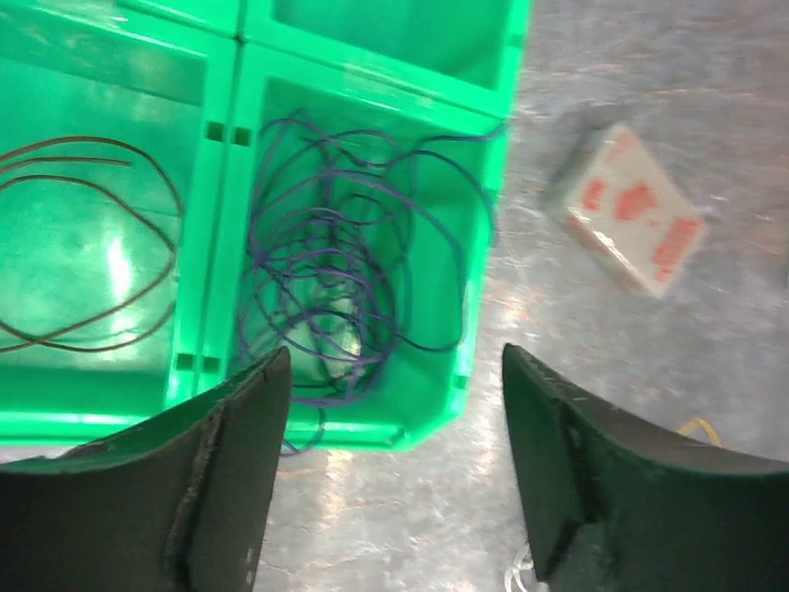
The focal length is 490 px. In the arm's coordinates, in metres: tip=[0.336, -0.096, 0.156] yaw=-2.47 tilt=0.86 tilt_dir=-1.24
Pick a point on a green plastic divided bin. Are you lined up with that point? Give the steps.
Green plastic divided bin: pixel (146, 83)
Spot straight below the gripper: (311, 315)
Offset right in the picture ≈ -0.078 m
Offset up in the picture ≈ 0.112 m
Picture right, in the arm's axes = (cos(yaw), sin(yaw)) = (cos(-2.47), sin(-2.47)) = (-0.783, -0.622)
Picture up, in the arm's axes = (-sin(yaw), cos(yaw)) = (0.622, -0.783)
Move = offset right × picture right + offset up × picture up = -0.078 × (-0.783, -0.622) + 0.112 × (0.622, -0.783) = (0.131, -0.039) m
New position = tip + move = (0.336, -0.096) + (0.131, -0.039) = (0.467, -0.135) m
Length of the move = √(0.131² + (-0.039)²) = 0.137 m
Lined up (within 0.02 m)? 0.137 ≥ 0.02, so no
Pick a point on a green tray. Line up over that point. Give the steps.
Green tray: pixel (448, 49)
Spot straight below the gripper: (311, 315)
Offset right in the picture ≈ 0.072 m
Offset up in the picture ≈ 0.146 m
Picture right, in the arm's axes = (cos(yaw), sin(yaw)) = (cos(-2.47), sin(-2.47)) = (-0.783, -0.622)
Picture up, in the arm's axes = (-sin(yaw), cos(yaw)) = (0.622, -0.783)
Move = offset right × picture right + offset up × picture up = 0.072 × (-0.783, -0.622) + 0.146 × (0.622, -0.783) = (0.034, -0.159) m
New position = tip + move = (0.336, -0.096) + (0.034, -0.159) = (0.370, -0.255) m
Length of the move = √(0.034² + (-0.159)²) = 0.163 m
Already lined up (within 0.02 m)? 0.163 ≥ 0.02, so no
